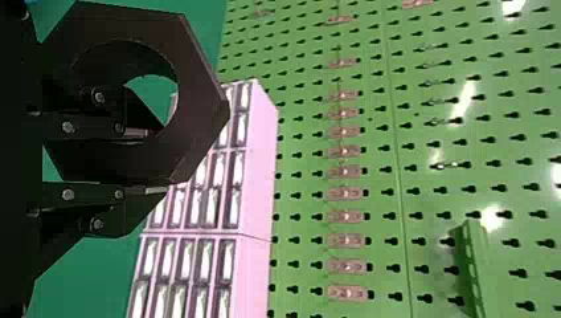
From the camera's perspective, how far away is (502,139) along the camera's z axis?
55.6 cm

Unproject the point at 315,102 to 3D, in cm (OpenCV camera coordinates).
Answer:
(8.5, -14.9, 72.5)

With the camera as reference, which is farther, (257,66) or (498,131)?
(257,66)

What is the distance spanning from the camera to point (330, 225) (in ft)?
1.993

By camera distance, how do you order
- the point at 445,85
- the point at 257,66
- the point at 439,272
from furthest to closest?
the point at 257,66 > the point at 445,85 > the point at 439,272

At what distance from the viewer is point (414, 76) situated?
66.3 cm

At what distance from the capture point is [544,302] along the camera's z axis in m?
0.455

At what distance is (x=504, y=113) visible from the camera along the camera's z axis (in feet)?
1.873

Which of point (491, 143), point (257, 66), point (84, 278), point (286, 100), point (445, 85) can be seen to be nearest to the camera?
point (84, 278)

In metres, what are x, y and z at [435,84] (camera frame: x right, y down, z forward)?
(0.348, -0.175, 0.640)

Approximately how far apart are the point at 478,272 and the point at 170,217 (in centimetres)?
54.5

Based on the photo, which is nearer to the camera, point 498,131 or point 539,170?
point 539,170

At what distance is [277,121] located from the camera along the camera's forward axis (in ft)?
2.419

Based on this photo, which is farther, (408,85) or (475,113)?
(408,85)

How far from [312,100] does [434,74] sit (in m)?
0.285

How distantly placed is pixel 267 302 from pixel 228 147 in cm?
33.2

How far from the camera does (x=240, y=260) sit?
49.4 centimetres

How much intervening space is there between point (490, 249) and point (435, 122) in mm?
268

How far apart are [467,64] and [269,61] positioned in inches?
19.77

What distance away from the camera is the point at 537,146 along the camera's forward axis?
1.747 ft

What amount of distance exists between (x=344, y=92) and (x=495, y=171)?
35.9 cm

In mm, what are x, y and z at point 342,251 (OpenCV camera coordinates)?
(123, 182, 582)

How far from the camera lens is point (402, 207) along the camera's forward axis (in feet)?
1.881
